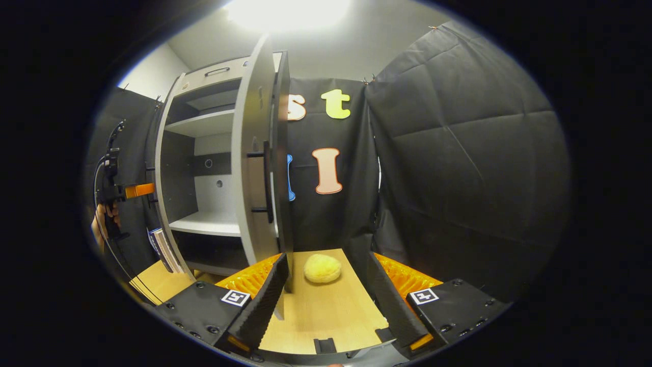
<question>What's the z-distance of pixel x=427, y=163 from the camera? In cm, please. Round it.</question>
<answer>About 56 cm.</answer>
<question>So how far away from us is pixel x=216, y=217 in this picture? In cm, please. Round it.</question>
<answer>Approximately 56 cm.</answer>
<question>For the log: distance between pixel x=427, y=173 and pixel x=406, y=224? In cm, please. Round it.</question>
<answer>It comes to 33 cm.</answer>
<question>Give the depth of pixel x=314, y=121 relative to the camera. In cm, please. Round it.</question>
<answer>That's 93 cm.</answer>
